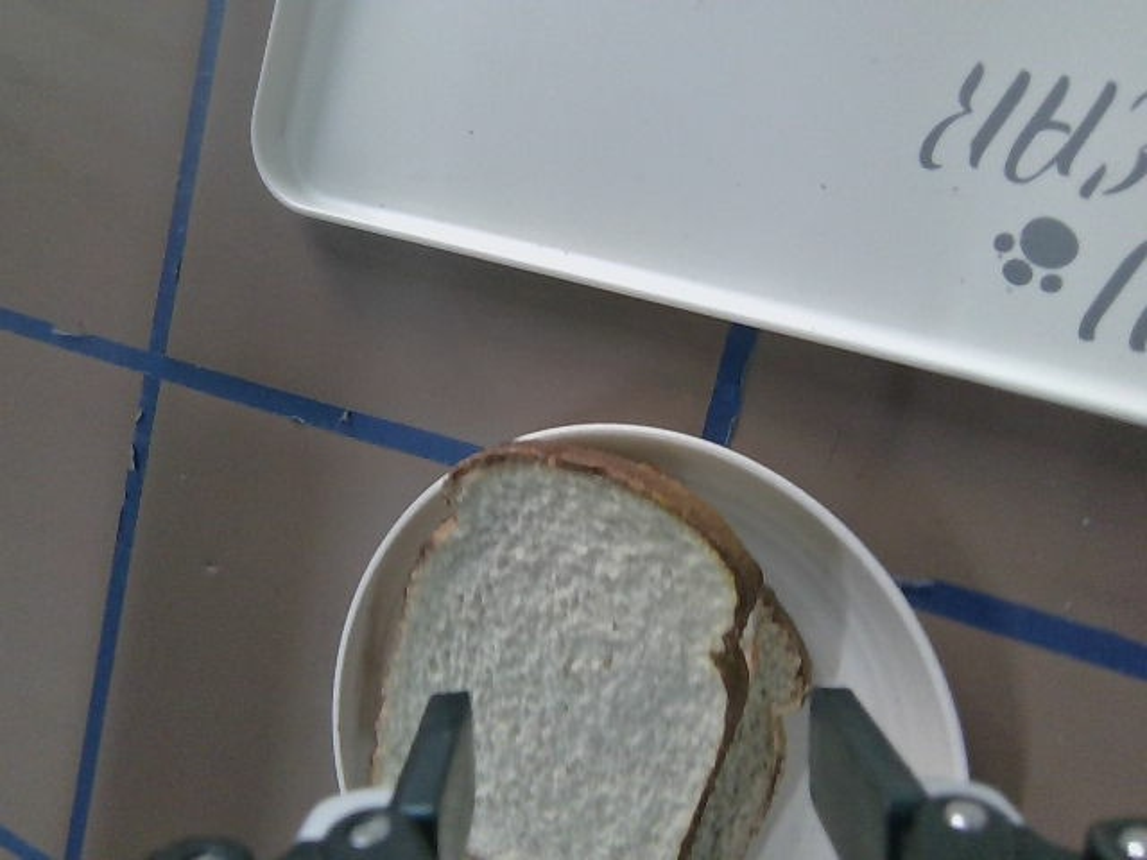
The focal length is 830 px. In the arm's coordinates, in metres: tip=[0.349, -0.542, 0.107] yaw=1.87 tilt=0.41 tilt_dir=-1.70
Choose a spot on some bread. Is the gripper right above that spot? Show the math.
Bread: at (628, 654)
Going straight down, the gripper lands at: (707, 665)
Error right in the image ≈ -0.022 m
Error up in the image ≈ 0.001 m
Image right, in the arm's axes = (cos(yaw), sin(yaw)) = (cos(1.87), sin(1.87)) = (-0.295, 0.956)
Image up, in the arm's axes = (-sin(yaw), cos(yaw)) = (-0.956, -0.295)
Move = error right · image right + error up · image up = -0.022 · (-0.295, 0.956) + 0.001 · (-0.956, -0.295) = (0.006, -0.021) m
Goal = tip + move = (0.349, -0.542) + (0.006, -0.021) = (0.355, -0.563) m
Distance to move = √(0.006² + (-0.021)²) = 0.022 m
Lined up (within 0.02 m)? 0.022 ≥ 0.02, so no
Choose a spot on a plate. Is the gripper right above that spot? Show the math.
Plate: at (857, 626)
Going straight down, the gripper lands at: (707, 665)
Error right in the image ≈ 0.035 m
Error up in the image ≈ 0.006 m
Image right, in the arm's axes = (cos(yaw), sin(yaw)) = (cos(1.87), sin(1.87)) = (-0.295, 0.956)
Image up, in the arm's axes = (-sin(yaw), cos(yaw)) = (-0.956, -0.295)
Move = error right · image right + error up · image up = 0.035 · (-0.295, 0.956) + 0.006 · (-0.956, -0.295) = (-0.016, 0.032) m
Goal = tip + move = (0.349, -0.542) + (-0.016, 0.032) = (0.333, -0.510) m
Distance to move = √((-0.016)² + 0.032²) = 0.036 m
Lined up (within 0.02 m)? 0.036 ≥ 0.02, so no
